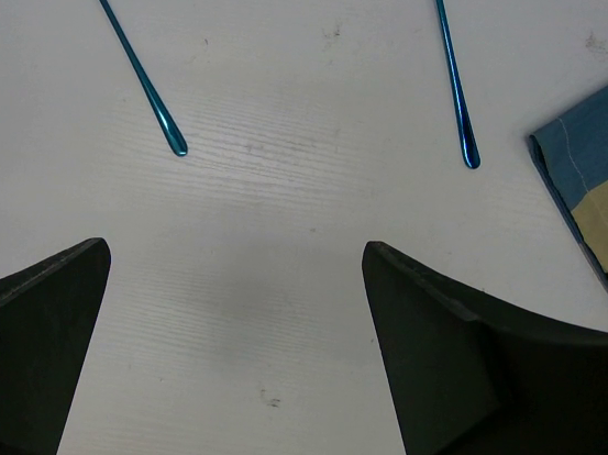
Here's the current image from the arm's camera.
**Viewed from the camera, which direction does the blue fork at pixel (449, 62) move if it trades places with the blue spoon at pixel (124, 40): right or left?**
left

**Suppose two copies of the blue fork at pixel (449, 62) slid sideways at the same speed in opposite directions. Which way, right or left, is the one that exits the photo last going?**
left

